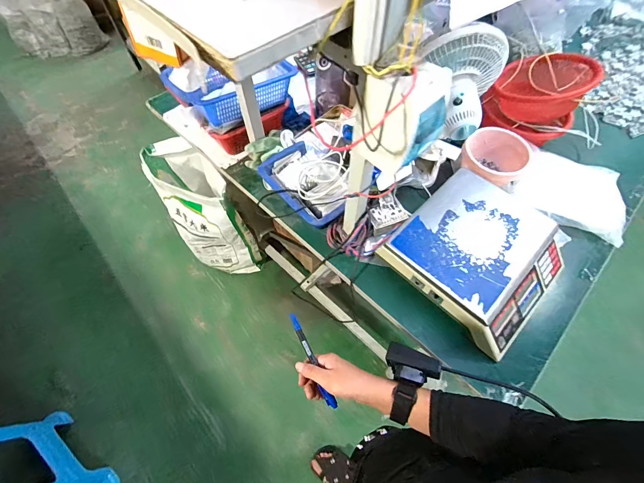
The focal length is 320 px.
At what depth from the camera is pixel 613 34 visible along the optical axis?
1.15m

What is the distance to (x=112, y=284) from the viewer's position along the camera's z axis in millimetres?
1361

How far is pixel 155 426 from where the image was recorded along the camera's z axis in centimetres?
111.4

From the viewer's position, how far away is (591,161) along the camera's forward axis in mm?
844

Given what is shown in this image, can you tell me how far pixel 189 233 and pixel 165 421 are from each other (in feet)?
2.22

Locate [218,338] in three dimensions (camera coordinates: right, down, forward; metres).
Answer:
(-0.413, 0.386, 1.256)

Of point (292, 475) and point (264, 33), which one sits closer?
point (264, 33)

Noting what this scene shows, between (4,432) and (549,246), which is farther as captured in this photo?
(4,432)

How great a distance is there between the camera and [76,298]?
1.33 metres

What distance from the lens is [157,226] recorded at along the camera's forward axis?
4.935 feet

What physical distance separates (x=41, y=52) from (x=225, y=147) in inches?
86.11

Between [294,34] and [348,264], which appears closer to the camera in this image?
[294,34]

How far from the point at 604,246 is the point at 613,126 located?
44.3 centimetres

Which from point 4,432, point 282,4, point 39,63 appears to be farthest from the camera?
point 39,63

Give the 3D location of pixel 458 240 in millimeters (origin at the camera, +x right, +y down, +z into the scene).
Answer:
(261, -2, 604)

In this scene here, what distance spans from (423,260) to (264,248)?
846mm

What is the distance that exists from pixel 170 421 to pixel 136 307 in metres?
0.48

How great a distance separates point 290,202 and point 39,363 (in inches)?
49.02

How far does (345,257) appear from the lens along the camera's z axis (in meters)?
0.70

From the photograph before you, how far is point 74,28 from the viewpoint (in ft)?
6.53

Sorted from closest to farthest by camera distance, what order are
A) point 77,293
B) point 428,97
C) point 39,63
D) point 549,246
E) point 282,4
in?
point 282,4, point 428,97, point 549,246, point 77,293, point 39,63

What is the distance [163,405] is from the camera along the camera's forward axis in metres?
1.15

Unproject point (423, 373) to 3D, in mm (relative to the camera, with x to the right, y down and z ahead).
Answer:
(127, 166, 396)
